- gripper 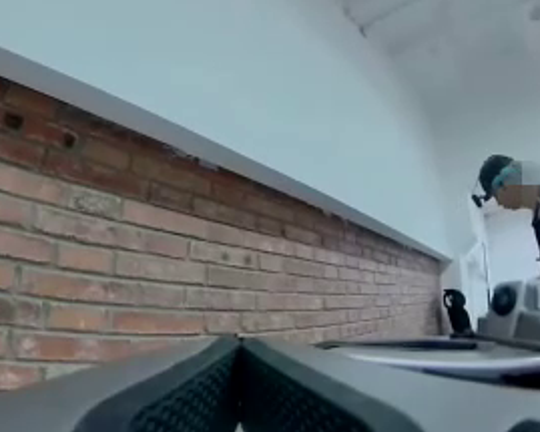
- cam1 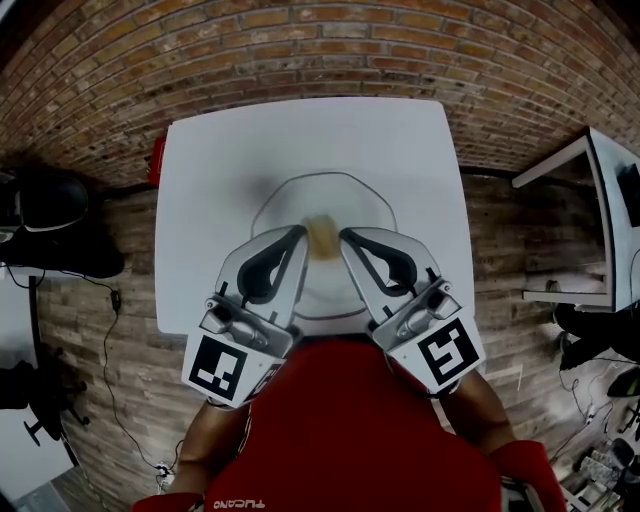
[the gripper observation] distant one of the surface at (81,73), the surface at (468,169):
The surface at (468,169).
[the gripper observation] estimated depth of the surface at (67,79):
0.4m.
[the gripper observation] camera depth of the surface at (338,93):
1.3m.
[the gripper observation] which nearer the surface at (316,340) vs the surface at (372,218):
The surface at (316,340).
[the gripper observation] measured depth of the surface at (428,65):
2.6m.
